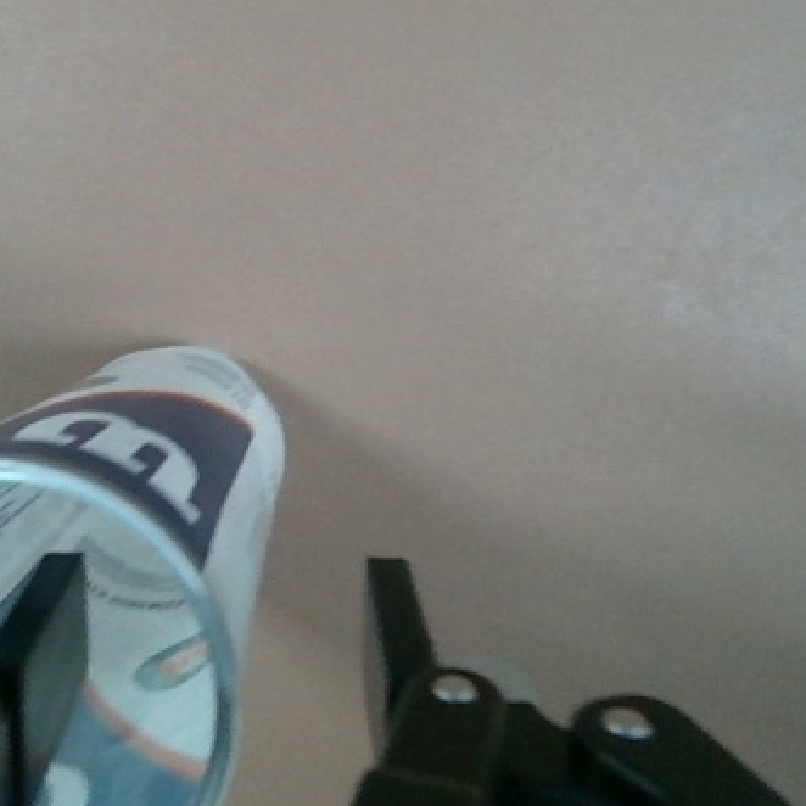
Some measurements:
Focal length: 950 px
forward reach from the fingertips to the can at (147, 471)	0.017 m
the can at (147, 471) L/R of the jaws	left
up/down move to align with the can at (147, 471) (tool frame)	0.026 m up
